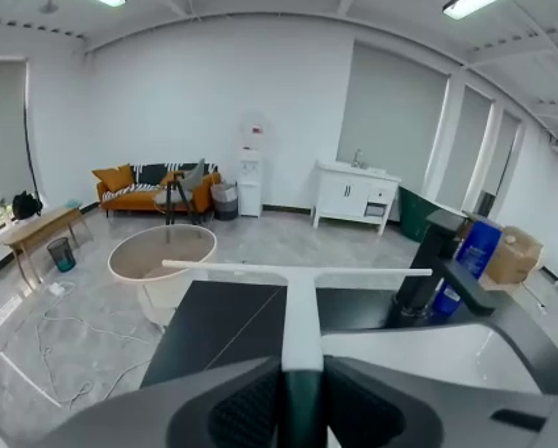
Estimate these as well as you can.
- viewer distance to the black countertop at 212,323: 248 mm.
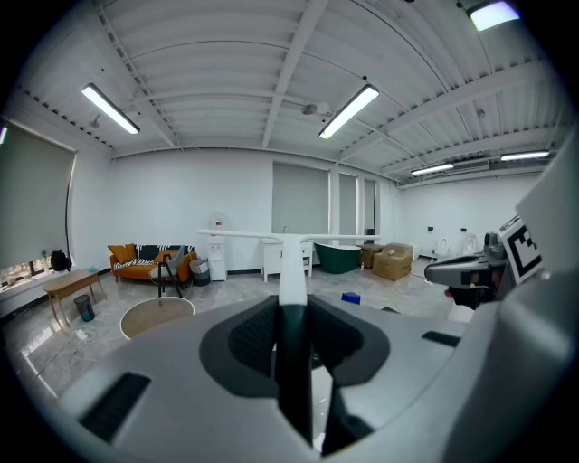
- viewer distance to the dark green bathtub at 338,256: 2666 mm.
